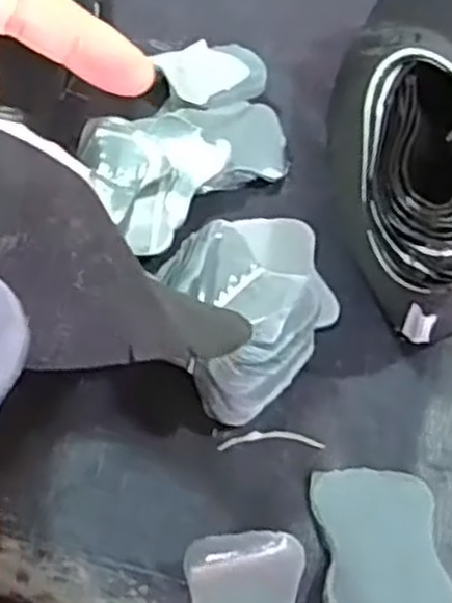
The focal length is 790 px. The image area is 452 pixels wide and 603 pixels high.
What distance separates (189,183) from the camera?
1.648ft

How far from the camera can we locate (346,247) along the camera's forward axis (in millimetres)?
512

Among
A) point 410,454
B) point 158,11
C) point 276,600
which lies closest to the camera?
point 276,600

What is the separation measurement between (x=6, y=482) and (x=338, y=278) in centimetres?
23.0

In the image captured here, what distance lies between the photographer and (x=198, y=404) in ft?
1.474

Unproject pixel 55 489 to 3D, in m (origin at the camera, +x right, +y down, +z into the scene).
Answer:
(-0.087, 0.094, 0.413)

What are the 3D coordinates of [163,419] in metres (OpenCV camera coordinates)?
(-0.035, 0.063, 0.445)

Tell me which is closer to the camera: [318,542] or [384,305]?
[318,542]

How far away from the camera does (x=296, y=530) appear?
42.6 cm

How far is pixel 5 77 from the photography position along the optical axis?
0.442m

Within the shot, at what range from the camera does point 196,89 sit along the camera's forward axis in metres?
0.521

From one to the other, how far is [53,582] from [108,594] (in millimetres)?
27

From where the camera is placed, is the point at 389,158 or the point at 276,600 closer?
the point at 276,600

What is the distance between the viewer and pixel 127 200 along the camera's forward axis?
0.496 m

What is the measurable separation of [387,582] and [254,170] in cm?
25.3

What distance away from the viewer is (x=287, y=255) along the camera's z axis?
0.502m

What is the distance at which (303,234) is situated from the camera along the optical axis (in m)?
0.512

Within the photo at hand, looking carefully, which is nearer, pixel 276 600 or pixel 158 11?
pixel 276 600

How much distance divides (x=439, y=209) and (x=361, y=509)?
0.549 feet

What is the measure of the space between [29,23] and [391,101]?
1.137 feet

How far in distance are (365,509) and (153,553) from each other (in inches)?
4.35

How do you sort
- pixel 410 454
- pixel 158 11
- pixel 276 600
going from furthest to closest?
1. pixel 158 11
2. pixel 410 454
3. pixel 276 600

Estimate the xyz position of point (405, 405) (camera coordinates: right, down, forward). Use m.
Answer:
(0.100, 0.057, 0.477)
